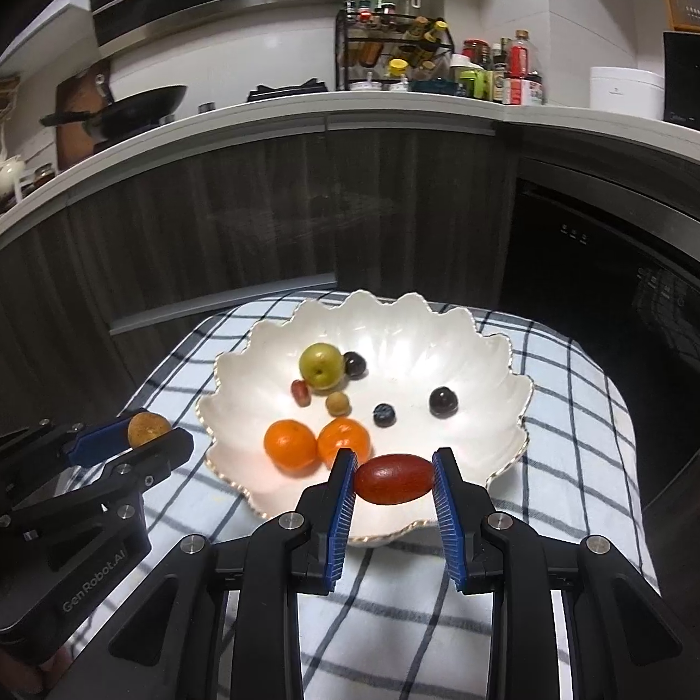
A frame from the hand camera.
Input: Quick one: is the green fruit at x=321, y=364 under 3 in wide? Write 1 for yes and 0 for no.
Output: 1
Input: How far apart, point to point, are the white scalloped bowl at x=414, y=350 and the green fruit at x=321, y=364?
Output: 4.3 in
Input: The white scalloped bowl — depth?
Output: 14.8 in
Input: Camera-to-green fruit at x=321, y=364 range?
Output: 12.9 in
